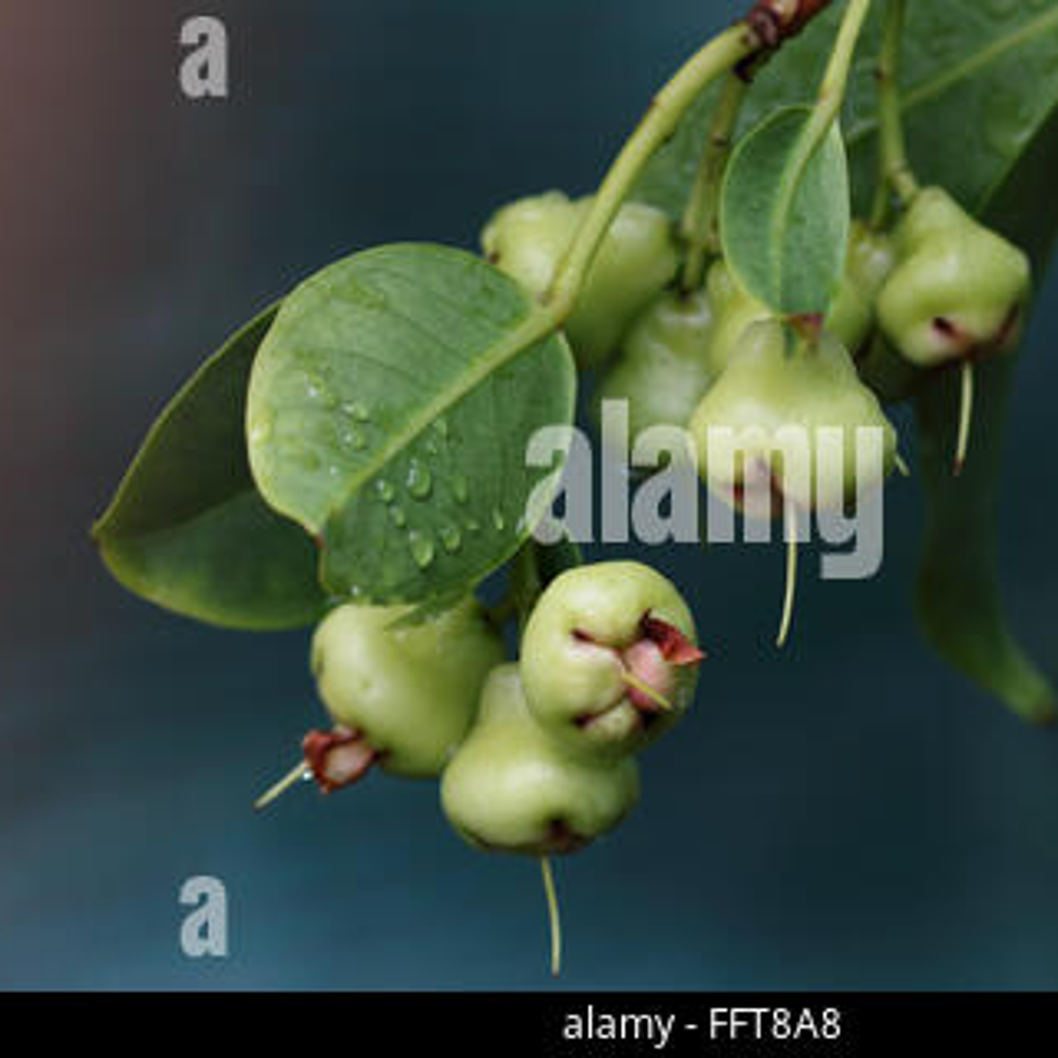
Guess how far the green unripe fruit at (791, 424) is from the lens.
39 centimetres
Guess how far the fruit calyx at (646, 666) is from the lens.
39 centimetres
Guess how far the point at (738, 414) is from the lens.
39 centimetres
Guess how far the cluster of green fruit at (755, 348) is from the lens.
39 centimetres
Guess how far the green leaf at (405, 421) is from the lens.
39 centimetres
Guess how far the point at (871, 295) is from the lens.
43 centimetres
